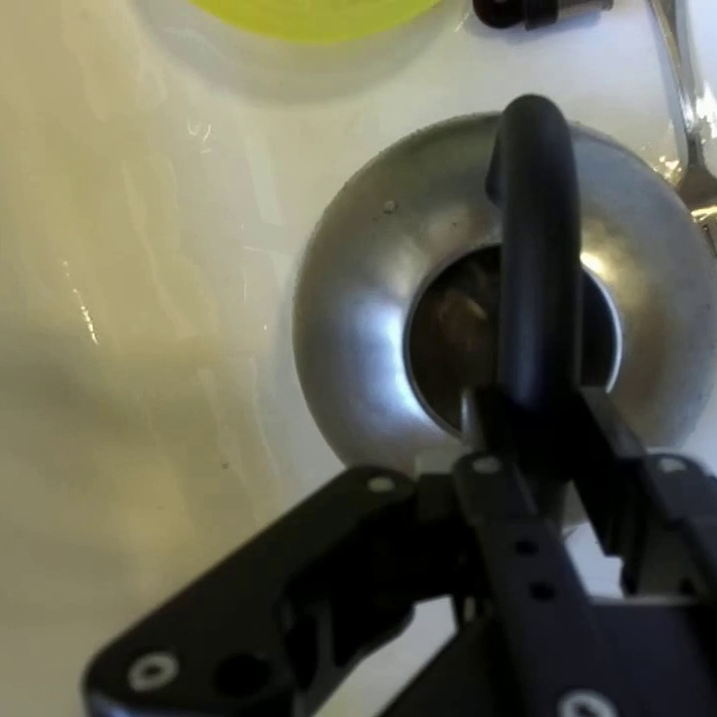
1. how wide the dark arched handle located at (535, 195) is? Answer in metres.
0.016 m
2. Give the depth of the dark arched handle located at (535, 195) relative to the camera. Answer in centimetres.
15.6 cm
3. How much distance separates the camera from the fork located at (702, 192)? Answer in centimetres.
35.6 cm
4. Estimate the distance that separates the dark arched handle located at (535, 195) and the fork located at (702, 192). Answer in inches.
9.3 in
